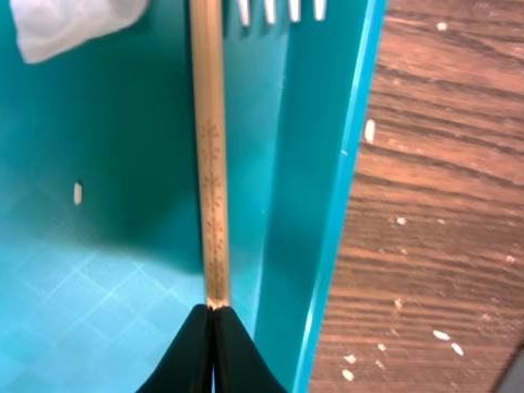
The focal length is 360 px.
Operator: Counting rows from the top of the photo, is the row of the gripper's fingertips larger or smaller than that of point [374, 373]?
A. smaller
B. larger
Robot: A
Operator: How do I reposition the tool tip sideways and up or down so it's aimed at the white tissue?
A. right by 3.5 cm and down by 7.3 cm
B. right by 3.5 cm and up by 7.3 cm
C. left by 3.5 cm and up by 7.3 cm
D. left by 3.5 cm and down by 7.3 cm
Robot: C
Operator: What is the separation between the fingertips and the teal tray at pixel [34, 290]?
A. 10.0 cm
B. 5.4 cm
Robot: B
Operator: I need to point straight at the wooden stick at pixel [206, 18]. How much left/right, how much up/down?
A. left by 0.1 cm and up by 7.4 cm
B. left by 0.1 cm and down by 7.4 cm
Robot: A
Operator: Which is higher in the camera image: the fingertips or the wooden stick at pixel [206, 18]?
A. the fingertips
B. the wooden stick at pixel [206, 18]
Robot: B
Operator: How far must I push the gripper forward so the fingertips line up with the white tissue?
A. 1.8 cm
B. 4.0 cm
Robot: A
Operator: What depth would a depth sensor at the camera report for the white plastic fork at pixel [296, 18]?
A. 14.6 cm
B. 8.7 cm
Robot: B
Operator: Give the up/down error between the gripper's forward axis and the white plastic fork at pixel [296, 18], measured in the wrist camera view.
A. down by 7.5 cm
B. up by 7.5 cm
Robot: B
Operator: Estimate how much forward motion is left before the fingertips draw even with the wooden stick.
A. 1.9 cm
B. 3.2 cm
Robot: A
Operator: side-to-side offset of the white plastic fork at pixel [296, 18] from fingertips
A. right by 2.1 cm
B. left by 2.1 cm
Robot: A
